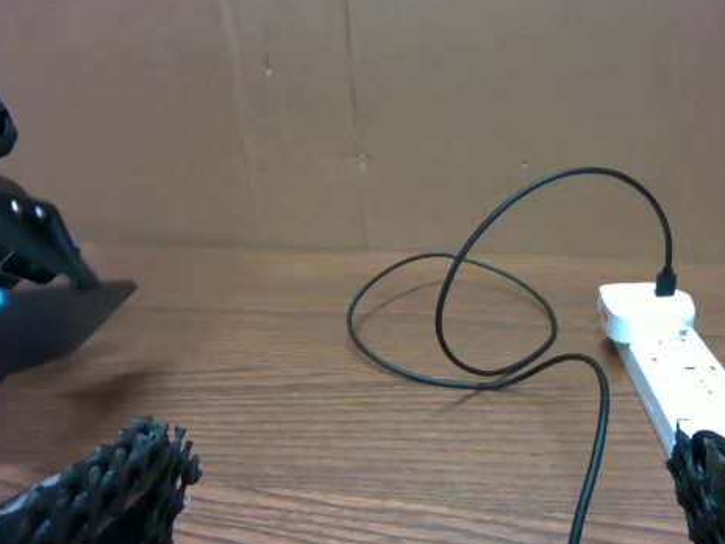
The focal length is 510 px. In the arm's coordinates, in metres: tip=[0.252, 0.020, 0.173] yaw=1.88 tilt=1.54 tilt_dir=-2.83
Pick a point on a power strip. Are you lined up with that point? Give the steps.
Power strip: at (691, 396)
Where the gripper would land if lowered vertically: below the picture
Error right in the picture ≈ 0.170 m
Error up in the picture ≈ 0.205 m
Picture right, in the arm's axes = (cos(yaw), sin(yaw)) = (cos(1.88), sin(1.88)) = (-0.304, 0.953)
Picture up, in the arm's axes = (-sin(yaw), cos(yaw)) = (-0.953, -0.304)
Move = error right × picture right + error up × picture up = 0.170 × (-0.304, 0.953) + 0.205 × (-0.953, -0.304) = (-0.247, 0.100) m
New position = tip + move = (0.252, 0.020) + (-0.247, 0.100) = (0.005, 0.120) m
Distance to move = √((-0.247)² + 0.100²) = 0.266 m
Lined up (within 0.02 m)? 0.266 ≥ 0.02, so no
